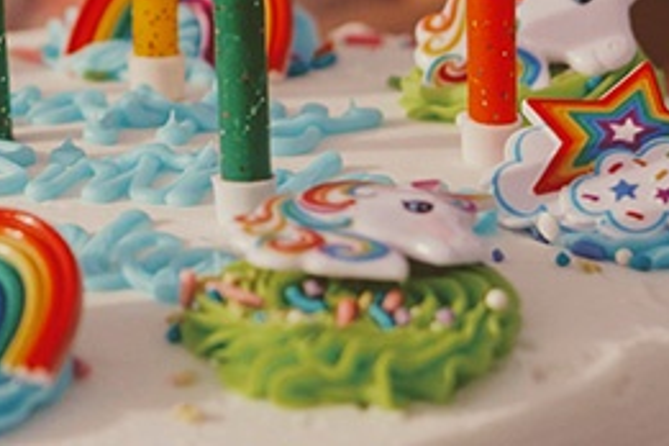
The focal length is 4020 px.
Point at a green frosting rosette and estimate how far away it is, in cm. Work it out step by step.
Pixel: (349, 334)
Endpoints: (175, 334), (519, 329)
Apparent size = √((519 - 175)² + (334 - 329)²) = 344 px
True size ≈ 4.9 cm
Depth = focal length · true size / apparent size = 4020 · 4.9 / 344 = 57.3 cm
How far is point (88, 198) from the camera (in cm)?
65.2
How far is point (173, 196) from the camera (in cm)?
64.6
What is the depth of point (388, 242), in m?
0.585
